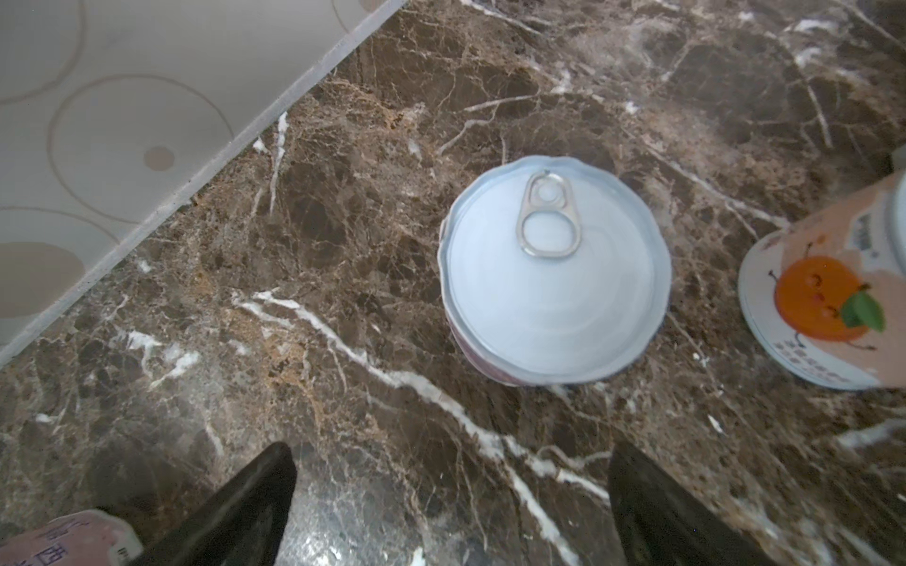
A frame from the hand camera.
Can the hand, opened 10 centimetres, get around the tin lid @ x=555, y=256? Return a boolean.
true

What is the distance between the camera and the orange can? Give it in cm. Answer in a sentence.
The camera depth at the orange can is 12.1 centimetres.

